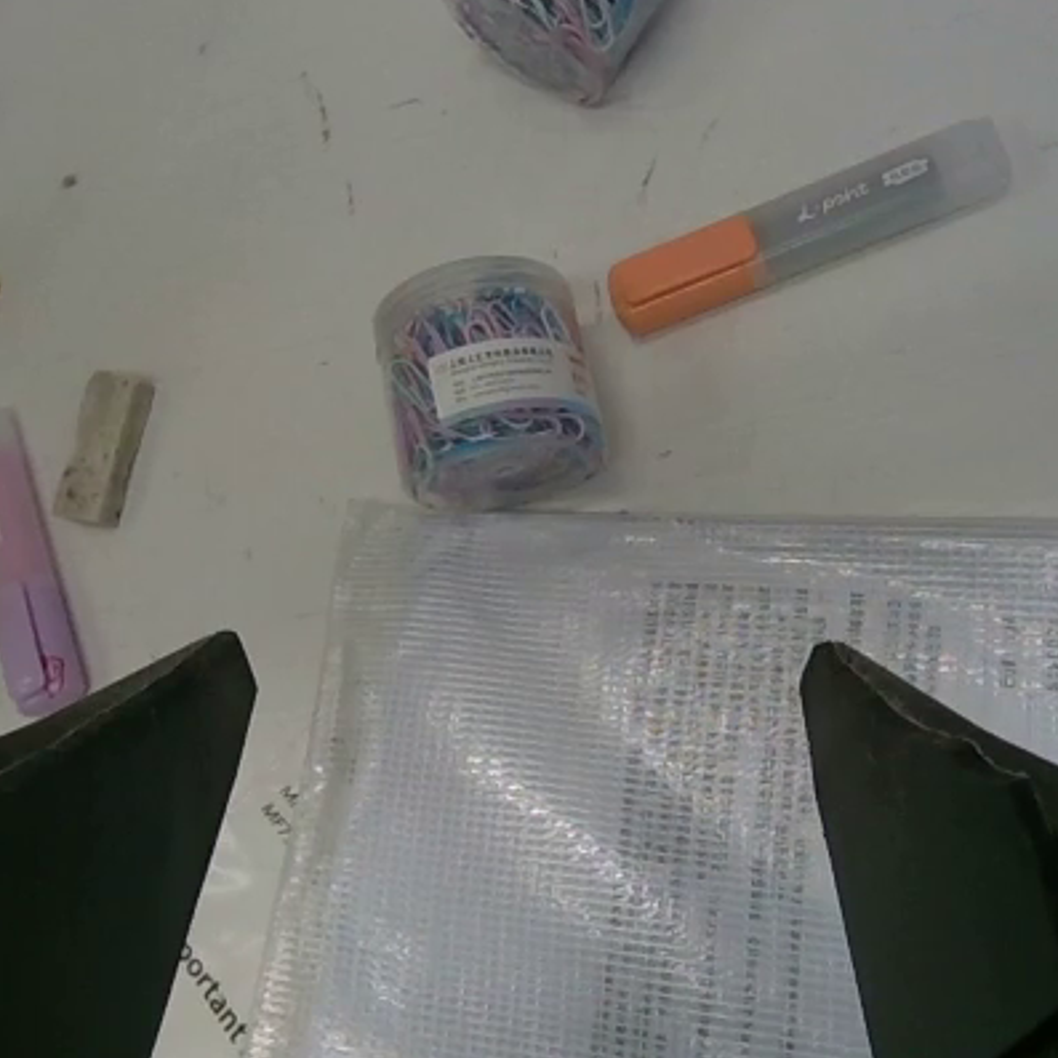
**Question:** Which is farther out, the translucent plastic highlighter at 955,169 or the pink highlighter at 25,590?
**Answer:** pink highlighter

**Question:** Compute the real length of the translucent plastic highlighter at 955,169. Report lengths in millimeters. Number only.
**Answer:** 117

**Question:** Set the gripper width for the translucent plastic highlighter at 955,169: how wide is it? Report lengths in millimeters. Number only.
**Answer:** 23

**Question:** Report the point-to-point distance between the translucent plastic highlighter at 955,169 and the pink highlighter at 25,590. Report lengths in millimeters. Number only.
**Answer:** 324

